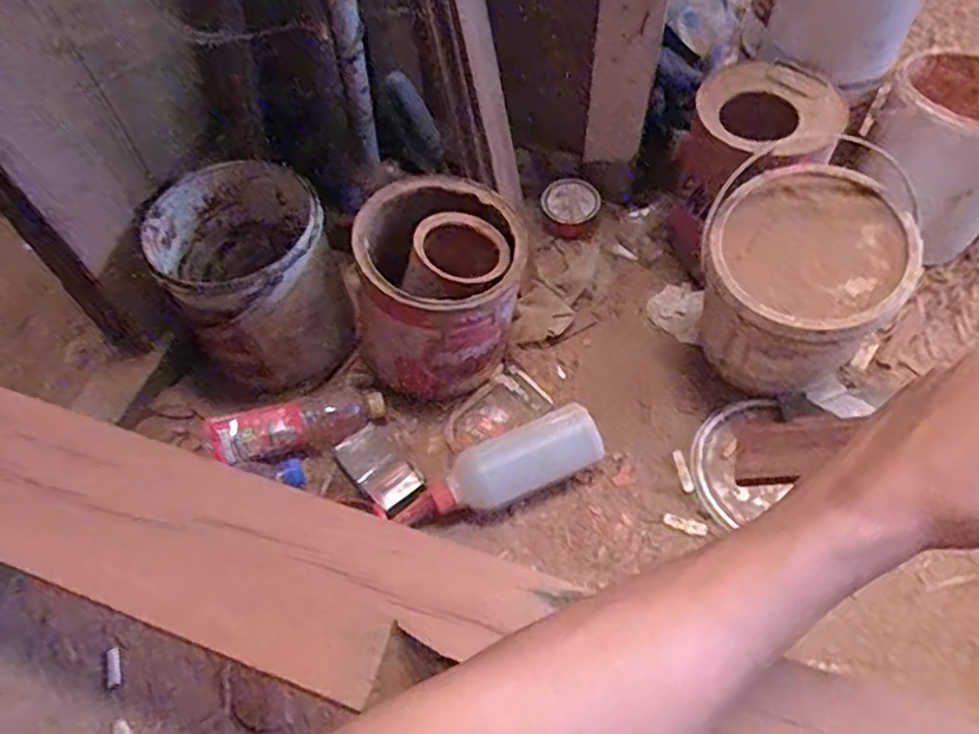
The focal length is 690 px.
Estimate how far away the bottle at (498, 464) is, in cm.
70.8
